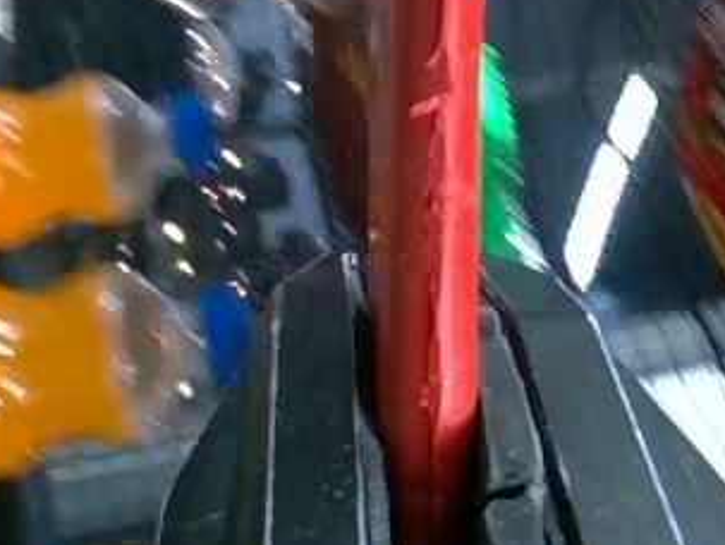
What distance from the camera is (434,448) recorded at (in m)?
0.07

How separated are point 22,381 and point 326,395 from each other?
24.5 centimetres

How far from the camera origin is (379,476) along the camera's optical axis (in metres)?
0.07

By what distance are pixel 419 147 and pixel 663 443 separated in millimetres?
28

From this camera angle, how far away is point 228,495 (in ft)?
0.21

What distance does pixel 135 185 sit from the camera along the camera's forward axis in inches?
14.28

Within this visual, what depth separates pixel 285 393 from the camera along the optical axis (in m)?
0.07

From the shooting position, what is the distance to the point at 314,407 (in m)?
0.07

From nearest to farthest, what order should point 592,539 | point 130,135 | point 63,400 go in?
1. point 592,539
2. point 63,400
3. point 130,135

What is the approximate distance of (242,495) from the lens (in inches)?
2.53

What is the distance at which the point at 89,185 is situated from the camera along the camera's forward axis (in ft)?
1.14

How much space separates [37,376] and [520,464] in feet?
0.83

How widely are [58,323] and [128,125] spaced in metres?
0.10

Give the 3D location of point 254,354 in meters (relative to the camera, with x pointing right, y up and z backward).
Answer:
(-0.008, -0.006, -0.074)

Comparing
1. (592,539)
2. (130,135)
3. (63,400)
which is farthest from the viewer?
(130,135)

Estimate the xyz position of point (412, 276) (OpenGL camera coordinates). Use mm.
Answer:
(3, 0, -63)

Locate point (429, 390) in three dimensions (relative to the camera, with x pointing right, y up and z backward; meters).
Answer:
(0.005, -0.008, -0.066)

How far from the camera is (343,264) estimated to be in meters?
0.09

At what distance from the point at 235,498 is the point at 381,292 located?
1.7 cm

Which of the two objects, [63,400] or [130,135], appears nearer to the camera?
[63,400]

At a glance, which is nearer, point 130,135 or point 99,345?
point 99,345
